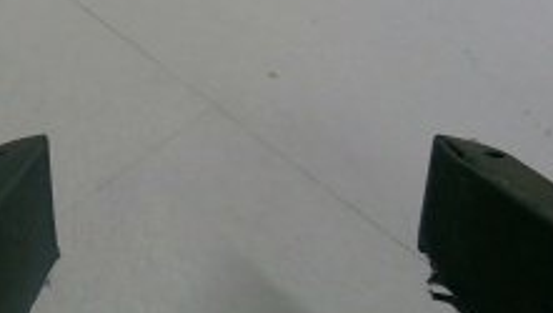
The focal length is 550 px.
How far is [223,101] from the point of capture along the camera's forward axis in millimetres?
181

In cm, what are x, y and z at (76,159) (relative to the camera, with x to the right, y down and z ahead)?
(-6.1, 0.1, 15.8)

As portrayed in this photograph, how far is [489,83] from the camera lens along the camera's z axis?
0.674 feet

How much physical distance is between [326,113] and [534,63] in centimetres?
8.6

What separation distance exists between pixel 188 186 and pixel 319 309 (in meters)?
0.049

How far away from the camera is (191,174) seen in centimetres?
16.1

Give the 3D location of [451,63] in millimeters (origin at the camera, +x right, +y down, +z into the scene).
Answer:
(62, -34, 209)

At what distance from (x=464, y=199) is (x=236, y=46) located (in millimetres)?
124

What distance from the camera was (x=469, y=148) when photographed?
0.096 metres

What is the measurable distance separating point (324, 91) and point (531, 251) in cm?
11.8

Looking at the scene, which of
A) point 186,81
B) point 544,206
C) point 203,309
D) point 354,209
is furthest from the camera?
point 186,81

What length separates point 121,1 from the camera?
0.679ft

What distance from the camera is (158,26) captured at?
0.658ft

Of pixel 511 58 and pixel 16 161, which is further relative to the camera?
pixel 511 58

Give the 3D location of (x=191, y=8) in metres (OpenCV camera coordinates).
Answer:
(-0.034, -0.058, 0.209)

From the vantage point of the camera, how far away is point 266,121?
17.8 centimetres

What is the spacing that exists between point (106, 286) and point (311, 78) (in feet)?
0.330

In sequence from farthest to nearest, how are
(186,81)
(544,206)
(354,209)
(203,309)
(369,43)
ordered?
1. (369,43)
2. (186,81)
3. (354,209)
4. (203,309)
5. (544,206)

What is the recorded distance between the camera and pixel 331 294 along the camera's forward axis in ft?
0.476

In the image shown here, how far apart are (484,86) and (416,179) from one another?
0.175 feet

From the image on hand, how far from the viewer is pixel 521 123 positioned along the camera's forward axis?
19.5cm

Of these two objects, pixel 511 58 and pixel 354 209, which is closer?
pixel 354 209

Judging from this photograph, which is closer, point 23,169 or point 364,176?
point 23,169
